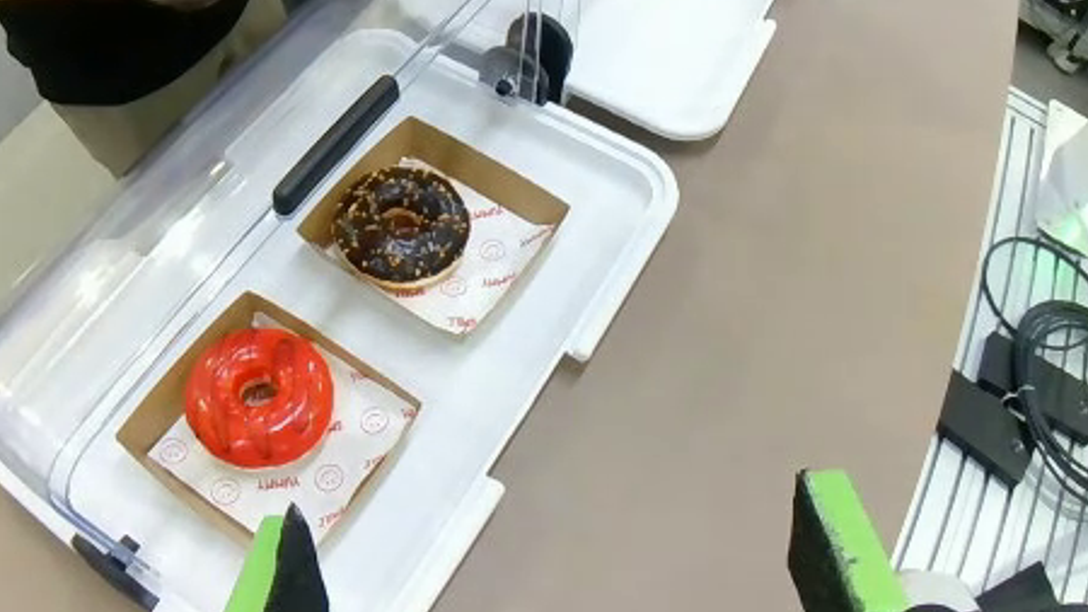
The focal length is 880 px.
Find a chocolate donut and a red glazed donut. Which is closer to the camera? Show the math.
Chocolate donut: at (404, 223), depth ≈ 59.5 cm
Red glazed donut: at (259, 388), depth ≈ 52.1 cm
Depths: 52.1 < 59.5
Closer to the camera: red glazed donut
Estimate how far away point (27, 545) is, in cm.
48.2
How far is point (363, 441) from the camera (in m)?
0.520
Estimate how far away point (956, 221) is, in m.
0.663
